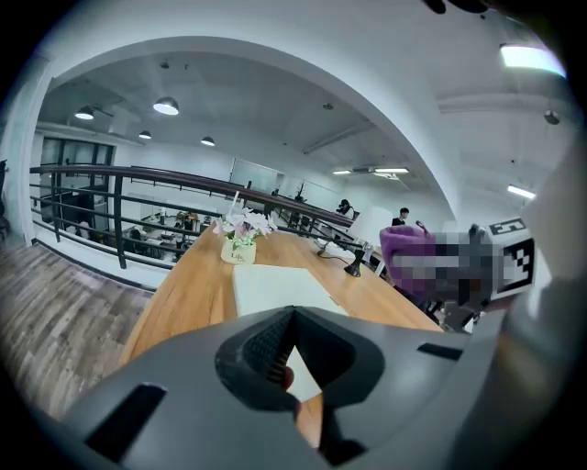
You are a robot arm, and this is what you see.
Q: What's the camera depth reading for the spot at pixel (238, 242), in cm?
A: ~39 cm.
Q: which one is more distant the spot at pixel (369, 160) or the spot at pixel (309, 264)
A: The spot at pixel (369, 160).
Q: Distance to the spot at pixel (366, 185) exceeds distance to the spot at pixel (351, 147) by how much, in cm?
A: ~158 cm.
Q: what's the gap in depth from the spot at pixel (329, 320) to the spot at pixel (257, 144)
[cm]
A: ~459 cm.
